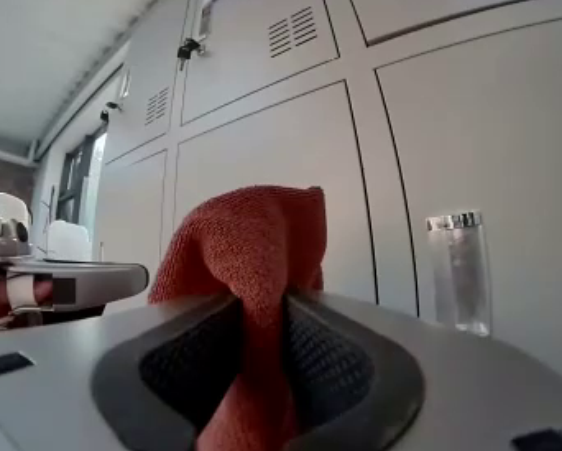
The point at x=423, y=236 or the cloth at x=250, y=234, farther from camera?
point at x=423, y=236

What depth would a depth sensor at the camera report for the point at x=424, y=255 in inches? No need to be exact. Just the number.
7

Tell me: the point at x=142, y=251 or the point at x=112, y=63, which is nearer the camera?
point at x=142, y=251

